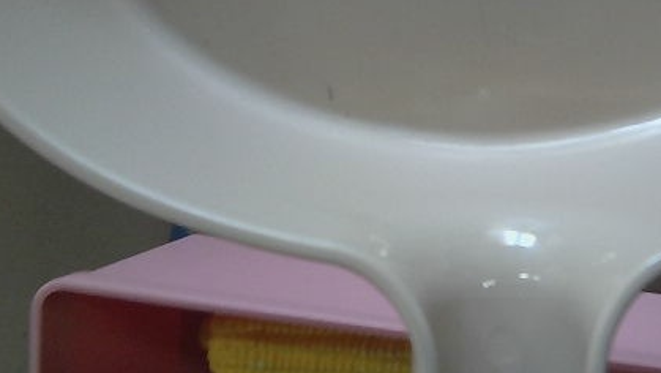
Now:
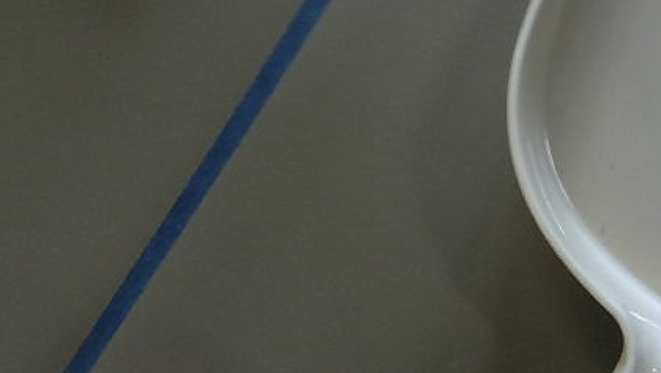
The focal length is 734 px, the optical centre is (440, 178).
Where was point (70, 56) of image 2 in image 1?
out of view
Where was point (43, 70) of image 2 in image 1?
out of view
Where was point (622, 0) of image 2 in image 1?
out of view
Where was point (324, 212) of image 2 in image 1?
out of view
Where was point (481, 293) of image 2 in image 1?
out of view
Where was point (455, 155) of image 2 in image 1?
out of view
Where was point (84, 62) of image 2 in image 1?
out of view
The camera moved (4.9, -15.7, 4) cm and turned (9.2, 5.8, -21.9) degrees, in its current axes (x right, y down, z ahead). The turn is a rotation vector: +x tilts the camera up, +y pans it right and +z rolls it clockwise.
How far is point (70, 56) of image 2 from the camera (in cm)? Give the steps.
Same point in image 1: out of view, so can't triangulate
Depth by eye ≈ 33.0 cm
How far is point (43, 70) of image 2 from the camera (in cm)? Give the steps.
Same point in image 1: out of view, so can't triangulate
Depth by eye ≈ 33.1 cm
